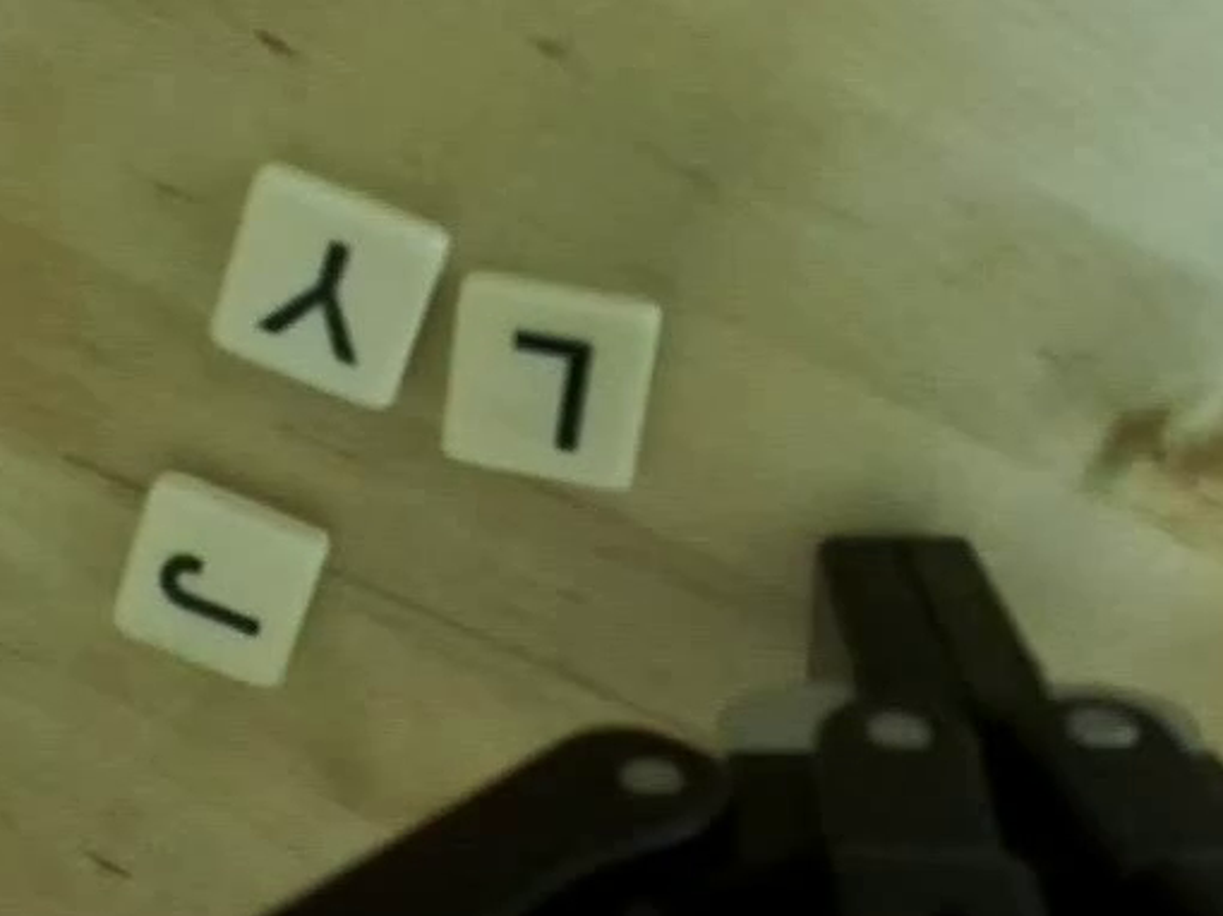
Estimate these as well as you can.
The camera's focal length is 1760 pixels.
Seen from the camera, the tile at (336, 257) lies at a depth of 16.4 centimeters.
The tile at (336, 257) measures 1.9 centimeters across.
